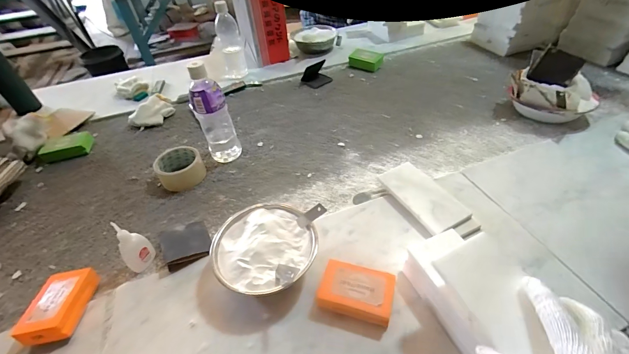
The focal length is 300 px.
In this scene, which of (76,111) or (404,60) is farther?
(404,60)

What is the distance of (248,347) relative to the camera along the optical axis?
372mm

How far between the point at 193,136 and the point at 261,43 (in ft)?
1.322

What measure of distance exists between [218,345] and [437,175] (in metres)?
0.462

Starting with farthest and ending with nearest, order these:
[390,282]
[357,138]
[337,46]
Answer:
[337,46]
[357,138]
[390,282]

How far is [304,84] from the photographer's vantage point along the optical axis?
895 mm

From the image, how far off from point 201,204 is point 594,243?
0.636 meters

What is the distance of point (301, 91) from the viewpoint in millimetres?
868

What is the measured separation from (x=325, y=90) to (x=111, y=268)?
25.67 inches

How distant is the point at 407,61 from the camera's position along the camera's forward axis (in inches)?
37.89

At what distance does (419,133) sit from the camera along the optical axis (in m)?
0.680

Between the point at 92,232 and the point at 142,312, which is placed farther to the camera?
the point at 92,232

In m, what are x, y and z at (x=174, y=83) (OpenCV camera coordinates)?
(-0.441, -0.294, 0.951)

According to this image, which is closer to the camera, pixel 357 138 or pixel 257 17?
pixel 357 138

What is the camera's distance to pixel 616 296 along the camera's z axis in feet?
1.267

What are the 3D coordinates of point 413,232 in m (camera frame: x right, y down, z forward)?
(0.157, 0.088, 0.478)

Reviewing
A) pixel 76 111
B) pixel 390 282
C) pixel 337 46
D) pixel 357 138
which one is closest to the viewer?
pixel 390 282

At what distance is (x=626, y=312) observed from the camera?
373 mm

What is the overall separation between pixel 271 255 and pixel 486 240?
268 mm

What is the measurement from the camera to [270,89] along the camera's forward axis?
89.2cm

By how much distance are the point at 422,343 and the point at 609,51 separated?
104.0cm

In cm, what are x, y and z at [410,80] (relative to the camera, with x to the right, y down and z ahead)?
(27.7, -27.9, 86.8)

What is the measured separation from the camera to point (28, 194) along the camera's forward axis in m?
0.612
